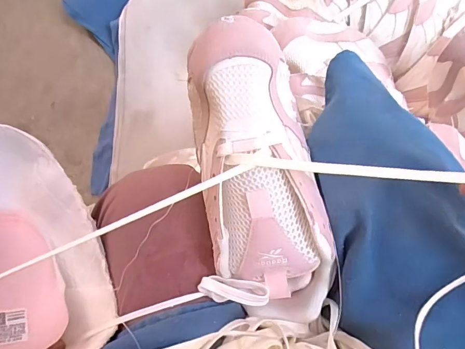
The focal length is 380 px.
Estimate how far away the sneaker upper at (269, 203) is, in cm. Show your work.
Edge pixels: (237, 15), (287, 321)
Actual span ≈ 22.9 cm
Span in pixels = √((287 − 237)² + (321 − 15)²) = 310 px
Depth = focal length × actual span / span in pixels = 380 × 22.9 / 310 = 28.1 cm
